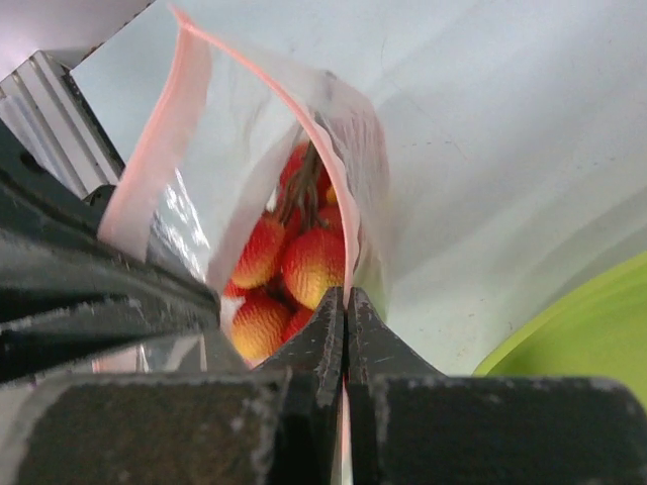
Input: Roughly how far is the spot at (135,251) from the spot at (2,76) in the actual scene?
[a] 59 cm [b] 18 cm [c] 10 cm [d] 33 cm
Output: a
Input: Roughly how far is the spot at (495,46) from the spot at (421,204) in the actual scene?
[a] 5 cm [b] 10 cm [c] 18 cm
Output: c
Input: Roughly how far is the spot at (416,60) from the spot at (573,405) in the actual scene?
[a] 48 cm [b] 24 cm [c] 96 cm [d] 12 cm
Output: a
